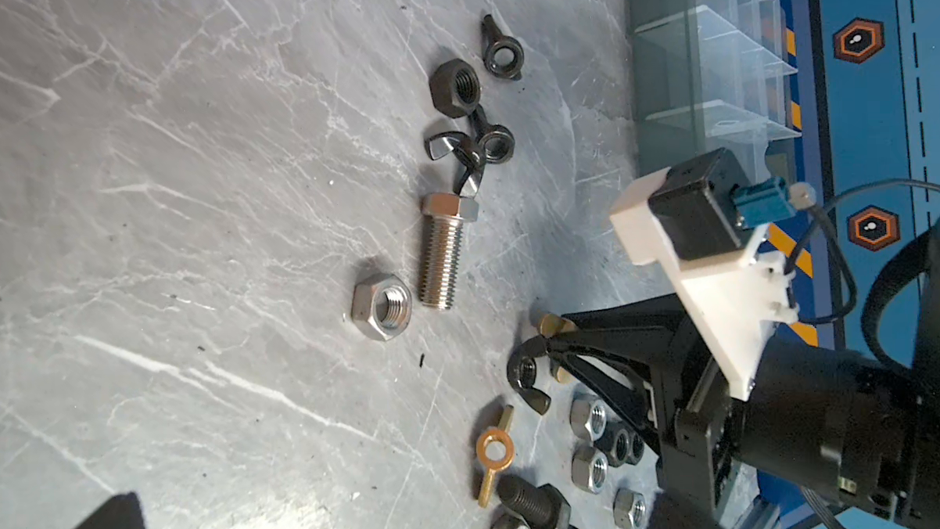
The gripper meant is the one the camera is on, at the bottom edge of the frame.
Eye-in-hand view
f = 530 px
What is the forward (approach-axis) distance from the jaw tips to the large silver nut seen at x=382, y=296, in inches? 5.0 in.
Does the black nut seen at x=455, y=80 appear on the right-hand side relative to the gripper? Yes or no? Yes
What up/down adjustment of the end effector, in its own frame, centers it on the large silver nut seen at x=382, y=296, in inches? Move 1.5 in down.
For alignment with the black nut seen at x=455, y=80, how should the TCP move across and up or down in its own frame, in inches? Move the gripper 1.2 in right and 1.2 in up.
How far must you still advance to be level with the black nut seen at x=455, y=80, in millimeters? It's 195 mm.
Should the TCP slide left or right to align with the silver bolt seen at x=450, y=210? For the silver bolt seen at x=450, y=210, it's right.
